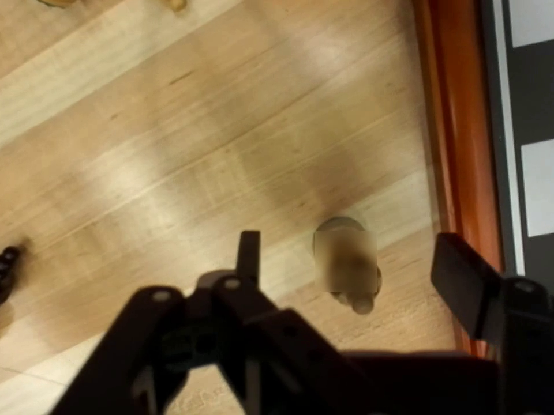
further back: the spot at pixel (x=536, y=41) or the spot at pixel (x=233, y=57): spot at pixel (x=233, y=57)
depth to the spot at pixel (x=56, y=286) (centimetres): 22.2
closer one (the spot at pixel (x=251, y=316), the spot at pixel (x=410, y=130)): spot at pixel (x=251, y=316)
the spot at pixel (x=240, y=28) to the spot at pixel (x=410, y=130) dist (centimetres): 9.1
the spot at pixel (x=415, y=70) depth value (centimetres): 19.2
depth reading for the spot at pixel (x=240, y=28) (centimetres): 19.2
